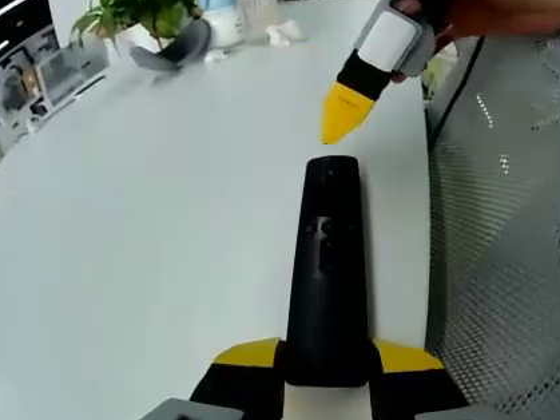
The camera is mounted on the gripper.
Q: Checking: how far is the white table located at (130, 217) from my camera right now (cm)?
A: It's about 22.2 cm away.
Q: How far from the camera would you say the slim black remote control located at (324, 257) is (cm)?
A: Around 13.0 cm.
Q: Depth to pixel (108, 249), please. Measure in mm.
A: Around 202 mm.
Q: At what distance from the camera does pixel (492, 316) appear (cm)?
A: Close to 11.4 cm.
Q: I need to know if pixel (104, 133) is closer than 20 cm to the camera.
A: no
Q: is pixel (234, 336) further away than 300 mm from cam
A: no
